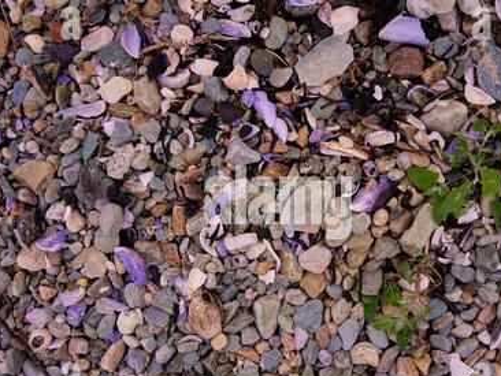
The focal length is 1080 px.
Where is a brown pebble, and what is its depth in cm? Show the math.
Pixel: (405, 63)
Edge pixels: (389, 64), (422, 62)
Apparent size = √((422 - 389)² + (64 - 62)²) = 33 px
Real size ≈ 2.1 cm
Depth = focal length · real size / apparent size = 1080 · 2.1 / 33 = 68.7 cm
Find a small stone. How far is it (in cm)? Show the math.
Pixel: (325, 62)
Edge pixels: (300, 78), (349, 45)
Apparent size = √((349 - 300)² + (78 - 45)²) = 59 px
Real size ≈ 3.8 cm
Depth = focal length · real size / apparent size = 1080 · 3.8 / 59 = 69.6 cm
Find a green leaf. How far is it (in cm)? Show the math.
Pixel: (449, 203)
Edge pixels: (433, 216), (470, 185)
Apparent size = √((470 - 433)² + (216 - 185)²) = 48 px
Real size ≈ 3.1 cm
Depth = focal length · real size / apparent size = 1080 · 3.1 / 48 = 69.8 cm
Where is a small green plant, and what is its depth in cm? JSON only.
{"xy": [478, 175], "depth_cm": 70.0}
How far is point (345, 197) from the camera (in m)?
0.71
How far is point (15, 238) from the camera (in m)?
0.73
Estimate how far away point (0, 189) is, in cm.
73.7
